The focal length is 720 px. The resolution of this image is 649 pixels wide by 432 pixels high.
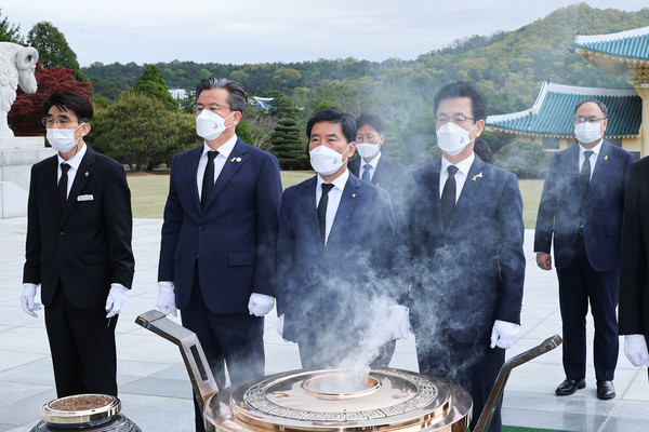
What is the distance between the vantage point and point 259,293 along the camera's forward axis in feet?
10.1

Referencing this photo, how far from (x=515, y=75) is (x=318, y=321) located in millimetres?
1841

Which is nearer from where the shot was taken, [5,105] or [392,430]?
[392,430]

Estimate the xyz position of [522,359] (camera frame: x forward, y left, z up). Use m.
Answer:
(1.99, -0.55, -0.40)

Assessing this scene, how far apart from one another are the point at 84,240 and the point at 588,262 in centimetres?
263

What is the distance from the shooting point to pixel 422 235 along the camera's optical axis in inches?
113

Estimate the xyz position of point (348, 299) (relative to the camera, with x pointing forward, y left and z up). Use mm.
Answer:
(2881, -97, -335)

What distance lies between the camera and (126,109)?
105 feet

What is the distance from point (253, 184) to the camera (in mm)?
3168

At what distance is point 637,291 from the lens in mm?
2508

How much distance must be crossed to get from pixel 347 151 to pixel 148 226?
11.1 meters

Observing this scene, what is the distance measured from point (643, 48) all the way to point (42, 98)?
2187 cm

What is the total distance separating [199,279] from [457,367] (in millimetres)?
1146

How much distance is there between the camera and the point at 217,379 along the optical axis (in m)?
3.20

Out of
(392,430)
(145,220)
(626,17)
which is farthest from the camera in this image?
(145,220)

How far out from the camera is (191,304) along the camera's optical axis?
124 inches

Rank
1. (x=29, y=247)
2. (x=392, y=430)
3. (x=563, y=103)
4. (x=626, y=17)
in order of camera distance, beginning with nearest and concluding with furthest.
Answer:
(x=392, y=430), (x=29, y=247), (x=626, y=17), (x=563, y=103)

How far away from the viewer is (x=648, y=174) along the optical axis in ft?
8.13

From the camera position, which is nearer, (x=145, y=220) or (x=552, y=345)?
(x=552, y=345)

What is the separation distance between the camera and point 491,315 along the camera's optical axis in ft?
9.19

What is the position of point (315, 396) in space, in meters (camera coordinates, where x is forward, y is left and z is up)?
(2.05, 0.03, -0.51)

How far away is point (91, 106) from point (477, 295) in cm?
202
